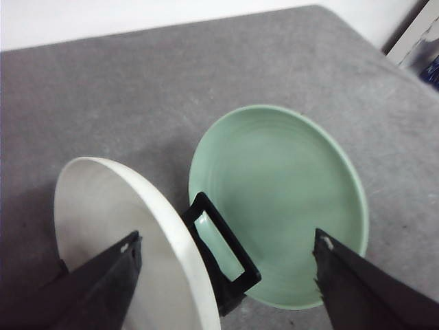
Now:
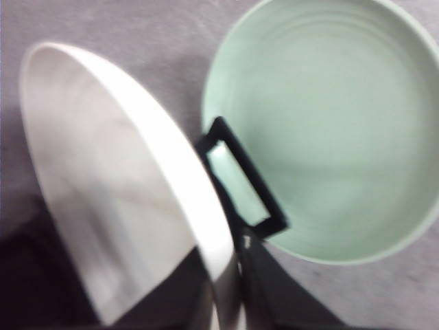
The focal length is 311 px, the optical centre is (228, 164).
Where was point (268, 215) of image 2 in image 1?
[243, 270]
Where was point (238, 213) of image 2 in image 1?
[220, 271]
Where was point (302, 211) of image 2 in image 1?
[271, 266]
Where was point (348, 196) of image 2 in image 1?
[303, 250]
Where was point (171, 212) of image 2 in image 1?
[169, 266]
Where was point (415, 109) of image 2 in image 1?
[336, 185]
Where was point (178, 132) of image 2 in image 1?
[177, 211]
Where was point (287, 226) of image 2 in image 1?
[260, 280]
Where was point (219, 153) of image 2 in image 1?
[202, 220]
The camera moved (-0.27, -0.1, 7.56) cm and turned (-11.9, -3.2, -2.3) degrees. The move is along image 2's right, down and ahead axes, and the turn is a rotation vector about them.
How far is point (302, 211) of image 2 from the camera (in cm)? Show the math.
Same point in image 1: (271, 266)
Lens distortion: small
With the camera's turn undone = (271, 266) rotated by (11.9, 3.2, 2.3) degrees = (284, 201)
Parallax in x = 284 - 302 = -18 px
Pixels from centre = 284 - 228 = 56 px
Depth = (focal length * move right - pixels from centre * move ahead) / parallax = (311 * (-0.27) - 56 * 7.56) / (-18) = (-83.97 - 423.36) / (-18) = -507.33 / (-18) = 28.2 cm
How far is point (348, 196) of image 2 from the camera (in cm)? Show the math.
Same point in image 1: (303, 250)
Lens distortion: small
With the camera's turn undone = (303, 250) rotated by (11.9, 3.2, 2.3) degrees = (316, 187)
Parallax in x = 316 - 348 = -32 px
Pixels from centre = 316 - 228 = 88 px
Depth = (focal length * move right - pixels from centre * move ahead) / parallax = (311 * (-0.27) - 88 * 7.56) / (-32) = (-83.97 - 665.28) / (-32) = -749.25 / (-32) = 23.4 cm
